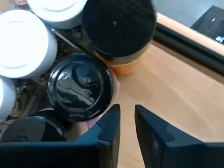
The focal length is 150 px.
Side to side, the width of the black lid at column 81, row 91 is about 4.2 cm.
